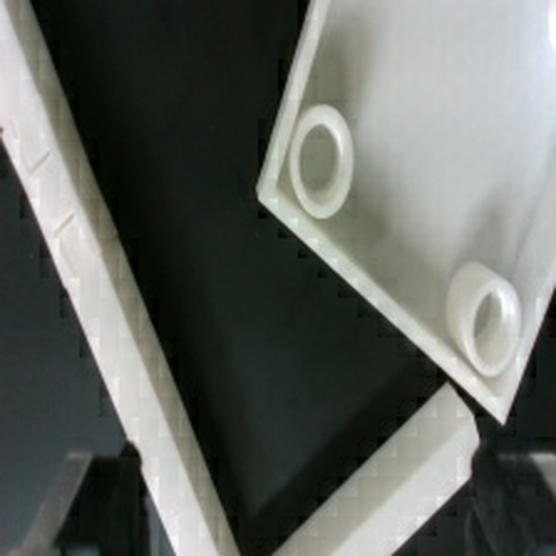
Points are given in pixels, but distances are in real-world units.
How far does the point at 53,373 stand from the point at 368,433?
0.20m

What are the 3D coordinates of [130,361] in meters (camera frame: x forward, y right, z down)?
(0.206, -0.079, 0.026)

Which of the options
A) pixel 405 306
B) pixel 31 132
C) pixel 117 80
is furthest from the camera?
pixel 405 306

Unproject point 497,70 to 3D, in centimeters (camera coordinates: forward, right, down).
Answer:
(23.5, 12.9, -6.8)

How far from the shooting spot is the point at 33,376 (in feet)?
0.76

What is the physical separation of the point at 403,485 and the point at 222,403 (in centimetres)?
11.3

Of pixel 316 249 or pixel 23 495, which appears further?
pixel 23 495

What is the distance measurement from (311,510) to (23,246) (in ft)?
0.64

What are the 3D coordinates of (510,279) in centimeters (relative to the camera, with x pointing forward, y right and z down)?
(25.3, 14.6, 0.2)

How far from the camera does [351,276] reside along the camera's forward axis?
0.697 ft

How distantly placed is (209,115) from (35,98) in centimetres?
8.4

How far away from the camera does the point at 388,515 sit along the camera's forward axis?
0.768 feet

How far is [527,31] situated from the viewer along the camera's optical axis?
9.21 inches

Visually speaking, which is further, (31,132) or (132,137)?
(132,137)

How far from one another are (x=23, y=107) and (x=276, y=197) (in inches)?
4.85

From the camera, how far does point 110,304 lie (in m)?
0.20

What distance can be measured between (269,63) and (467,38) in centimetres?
11.7

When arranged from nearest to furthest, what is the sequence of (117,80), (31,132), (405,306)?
(31,132), (117,80), (405,306)

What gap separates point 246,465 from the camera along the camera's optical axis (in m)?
0.25

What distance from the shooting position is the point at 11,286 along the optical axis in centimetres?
22.3

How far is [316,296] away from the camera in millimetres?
243

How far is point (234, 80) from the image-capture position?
0.729 ft
